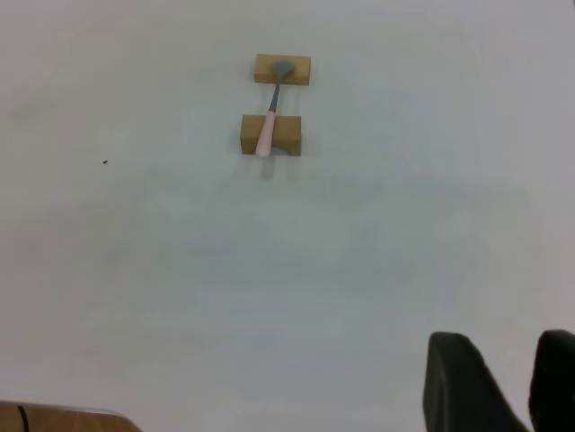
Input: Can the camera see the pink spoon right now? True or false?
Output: true
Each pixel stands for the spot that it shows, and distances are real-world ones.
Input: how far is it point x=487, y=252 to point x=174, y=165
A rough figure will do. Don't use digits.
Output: three hundred seventeen millimetres
